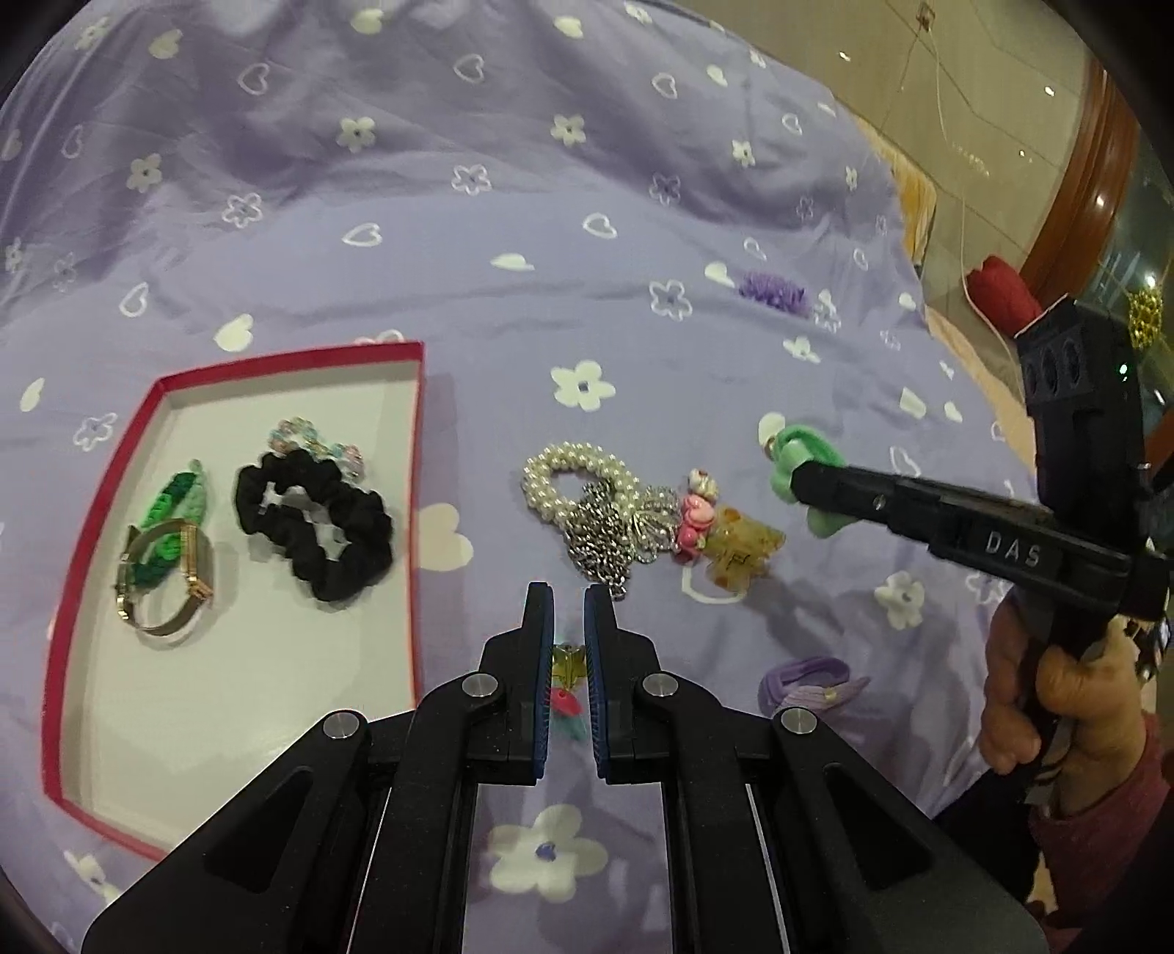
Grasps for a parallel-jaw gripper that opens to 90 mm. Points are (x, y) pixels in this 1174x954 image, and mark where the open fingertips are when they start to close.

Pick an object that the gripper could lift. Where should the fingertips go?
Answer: [[694, 586], [752, 507]]

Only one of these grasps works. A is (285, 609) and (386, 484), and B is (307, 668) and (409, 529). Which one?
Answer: A

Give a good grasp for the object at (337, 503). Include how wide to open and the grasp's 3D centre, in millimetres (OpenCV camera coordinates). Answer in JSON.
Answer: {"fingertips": [[270, 577], [365, 473]], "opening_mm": 73, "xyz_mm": [-120, 20, 196]}

